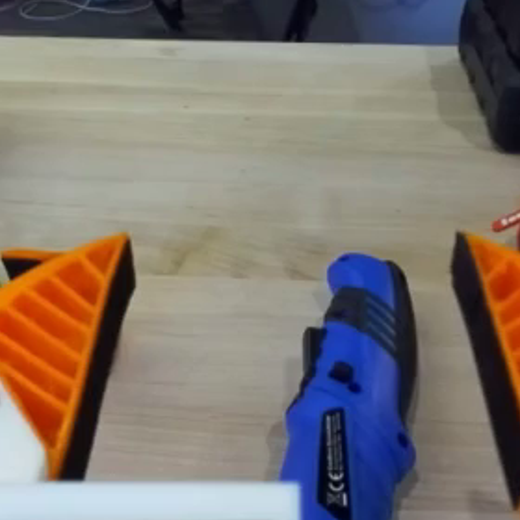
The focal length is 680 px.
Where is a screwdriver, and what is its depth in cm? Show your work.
Pixel: (351, 392)
Endpoints: (291, 406), (407, 420)
Span in pixels = sqrt((407 - 291)^2 + (420 - 406)^2) = 117 px
Real span: about 5.0 cm
Depth = focal length * real span / span in pixels = 680 * 5.0 / 117 = 29.1 cm
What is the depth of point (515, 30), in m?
0.462
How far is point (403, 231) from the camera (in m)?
0.434
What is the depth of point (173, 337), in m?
0.367
